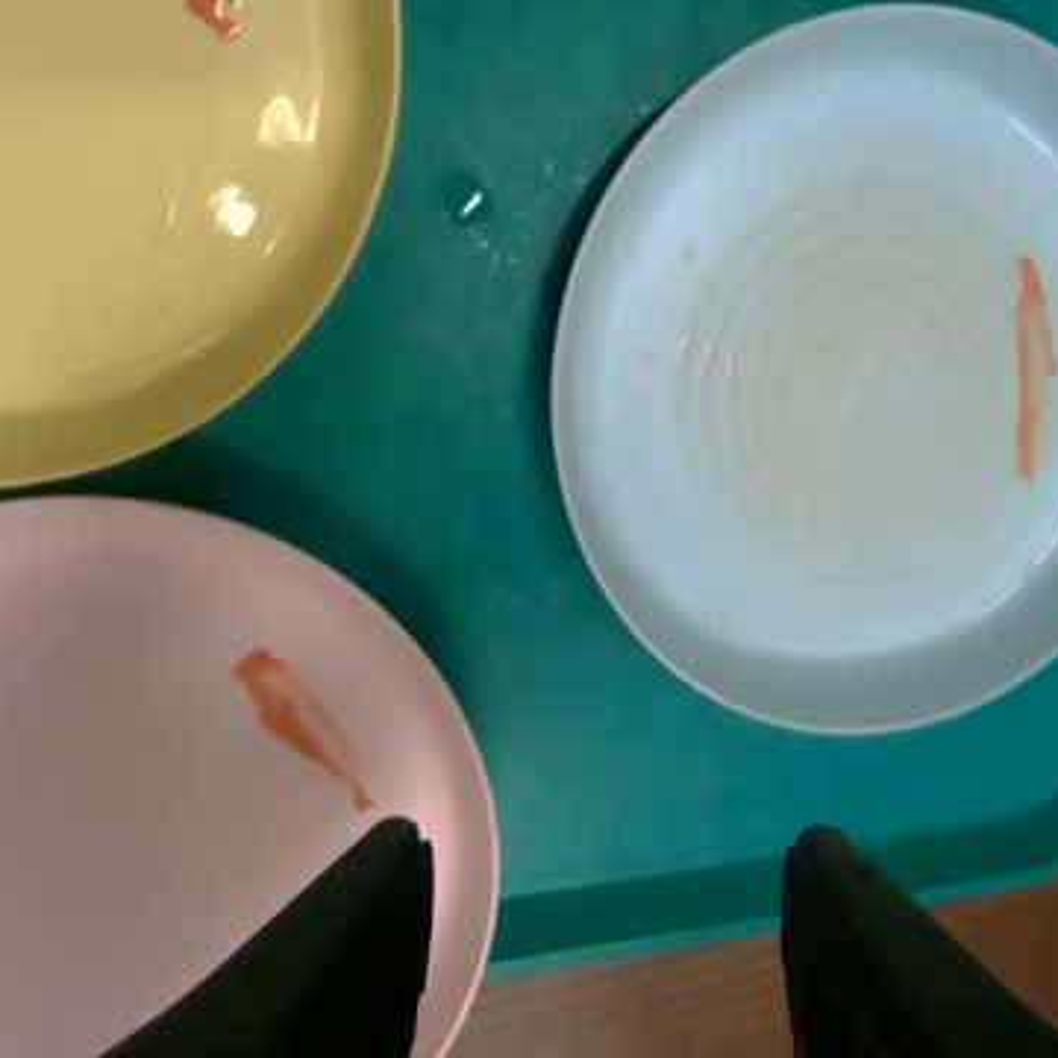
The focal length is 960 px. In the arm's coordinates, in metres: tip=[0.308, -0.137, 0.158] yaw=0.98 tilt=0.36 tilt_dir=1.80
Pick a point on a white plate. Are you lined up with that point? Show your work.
White plate: pixel (894, 163)
Spot straight below the gripper: (453, 545)
Offset right in the image ~ 0.118 m
Offset up in the image ~ 0.099 m
Image right, in the arm's axes = (cos(yaw), sin(yaw)) = (cos(0.98), sin(0.98)) = (0.557, 0.830)
Image up, in the arm's axes = (-sin(yaw), cos(yaw)) = (-0.830, 0.557)
Move = offset right * image right + offset up * image up = 0.118 * (0.557, 0.830) + 0.099 * (-0.830, 0.557) = (-0.016, 0.153) m
Target = tip + move = (0.308, -0.137) + (-0.016, 0.153) = (0.292, 0.016) m
Length of the move = sqrt((-0.016)**2 + 0.153**2) = 0.154 m
Lined up (within 0.02 m)? 0.154 >= 0.02, so no
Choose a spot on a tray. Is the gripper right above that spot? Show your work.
Tray: pixel (380, 456)
Spot straight below the gripper: (453, 545)
Offset right in the image ~ -0.017 m
Offset up in the image ~ 0.024 m
Image right, in the arm's axes = (cos(yaw), sin(yaw)) = (cos(0.98), sin(0.98)) = (0.557, 0.830)
Image up, in the arm's axes = (-sin(yaw), cos(yaw)) = (-0.830, 0.557)
Move = offset right * image right + offset up * image up = -0.017 * (0.557, 0.830) + 0.024 * (-0.830, 0.557) = (-0.029, -0.001) m
Target = tip + move = (0.308, -0.137) + (-0.029, -0.001) = (0.279, -0.138) m
Length of the move = sqrt((-0.029)**2 + (-0.001)**2) = 0.029 m
Lined up (within 0.02 m)? 0.029 >= 0.02, so no
